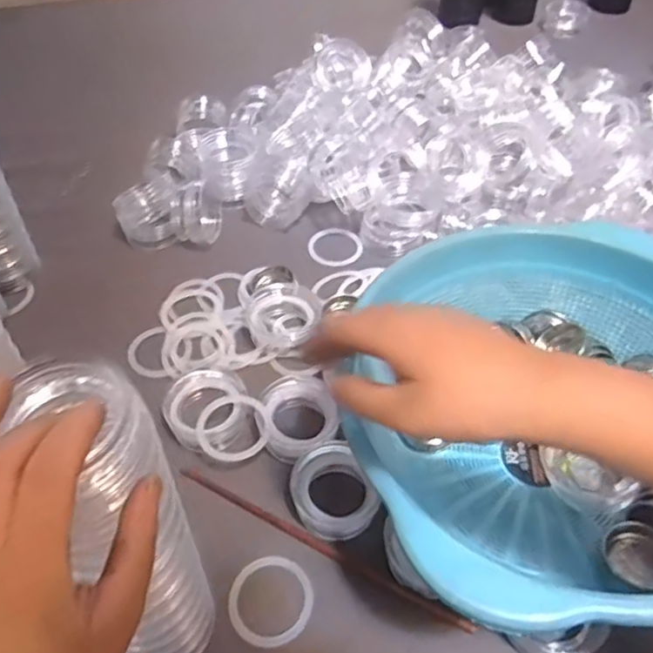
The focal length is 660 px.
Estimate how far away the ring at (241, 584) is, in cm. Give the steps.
Edges: (270, 555), (270, 649)
Actual span ≈ 6.5 cm
Apparent span = 649 - 555 = 94 px
Depth = focal length · actual span / apparent span = 660 · 6.5 / 94 = 45.6 cm
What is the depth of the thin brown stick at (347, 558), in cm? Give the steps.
Edges: (181, 472), (475, 631)
Actual span ≈ 24.5 cm
Apparent span = √((475 - 181)² + (631 - 472)²) = 334 px
Depth = focal length · actual span / apparent span = 660 · 24.5 / 334 = 48.4 cm
